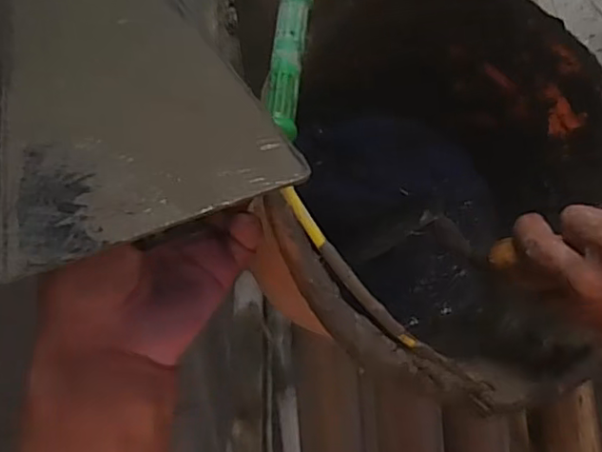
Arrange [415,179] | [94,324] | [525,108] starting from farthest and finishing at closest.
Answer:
1. [415,179]
2. [525,108]
3. [94,324]

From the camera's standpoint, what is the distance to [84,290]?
0.901ft

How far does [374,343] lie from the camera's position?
32.9 cm

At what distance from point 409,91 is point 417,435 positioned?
1.073 ft

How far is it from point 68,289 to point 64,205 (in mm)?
50

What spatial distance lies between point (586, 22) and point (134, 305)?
2.19 m

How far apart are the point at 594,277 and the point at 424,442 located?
0.34 metres

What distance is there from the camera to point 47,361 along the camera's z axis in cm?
27.3

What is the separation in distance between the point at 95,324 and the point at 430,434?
41.2 centimetres

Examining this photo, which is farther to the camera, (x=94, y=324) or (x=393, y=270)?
(x=393, y=270)

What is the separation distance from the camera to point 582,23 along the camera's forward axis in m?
2.03

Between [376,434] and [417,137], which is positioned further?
[376,434]

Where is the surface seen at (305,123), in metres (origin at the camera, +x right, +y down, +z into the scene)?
(0.006, -0.089, 0.512)

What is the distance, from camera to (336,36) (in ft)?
1.53

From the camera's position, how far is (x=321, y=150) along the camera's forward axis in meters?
0.53

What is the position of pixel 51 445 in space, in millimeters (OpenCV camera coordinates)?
(-101, 89, 260)

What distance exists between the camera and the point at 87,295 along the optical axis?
275mm

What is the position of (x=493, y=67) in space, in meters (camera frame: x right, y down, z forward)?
(0.158, -0.131, 0.475)

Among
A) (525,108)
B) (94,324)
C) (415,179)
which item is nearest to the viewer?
(94,324)

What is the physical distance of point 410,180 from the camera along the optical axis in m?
0.55

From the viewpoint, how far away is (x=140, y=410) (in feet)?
0.92

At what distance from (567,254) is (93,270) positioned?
24.1cm
